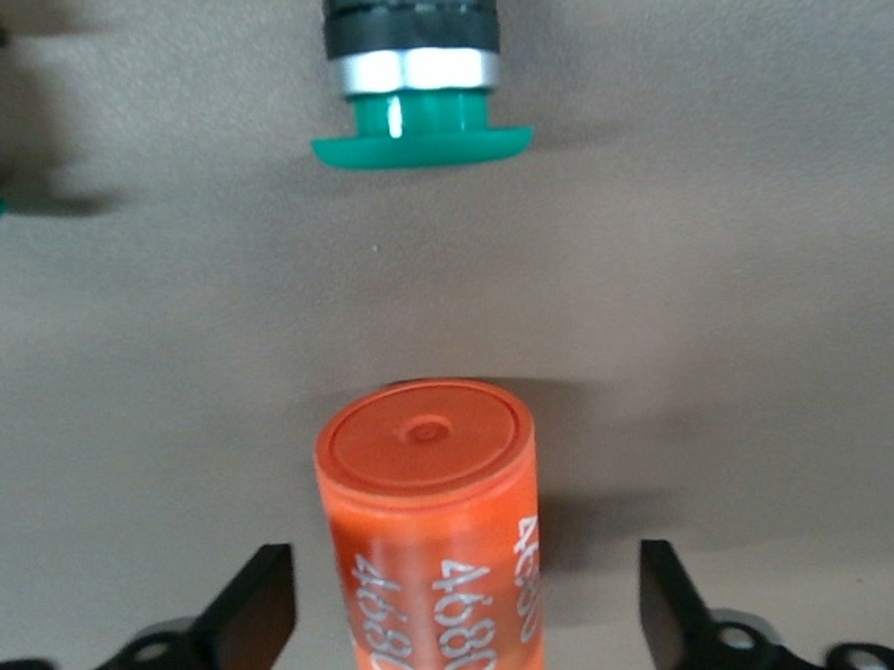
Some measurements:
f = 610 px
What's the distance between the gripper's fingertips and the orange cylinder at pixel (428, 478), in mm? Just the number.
57
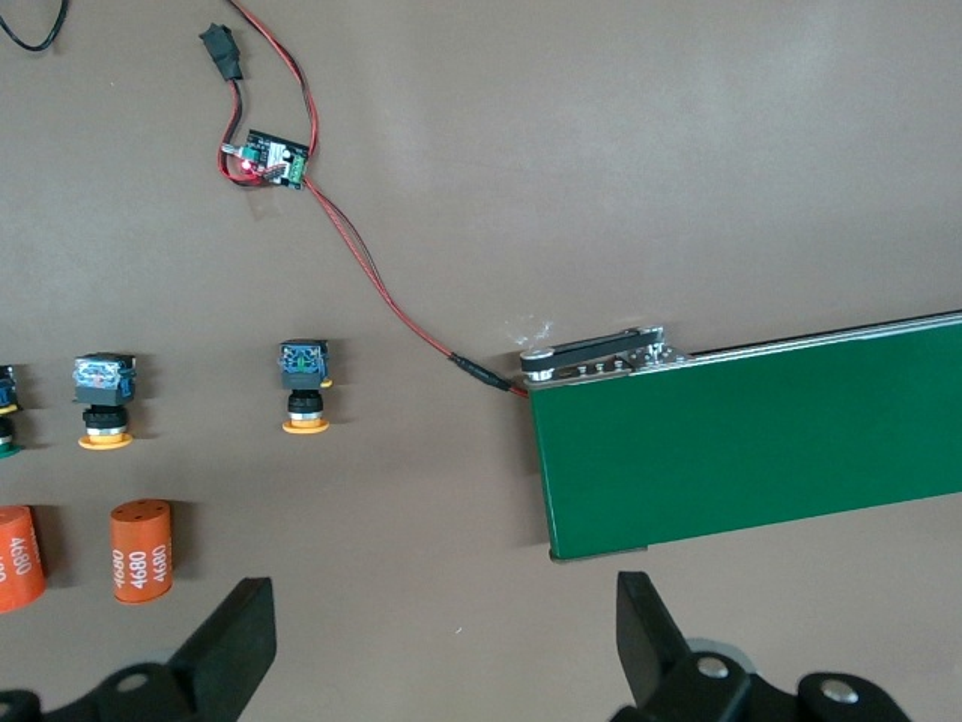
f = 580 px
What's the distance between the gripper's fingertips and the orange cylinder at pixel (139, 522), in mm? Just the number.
445
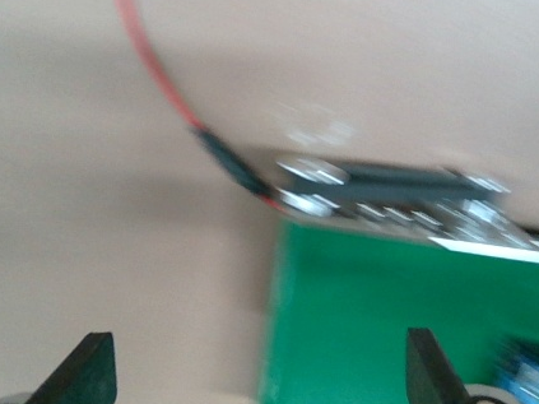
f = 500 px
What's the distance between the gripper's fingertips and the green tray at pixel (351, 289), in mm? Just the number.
102
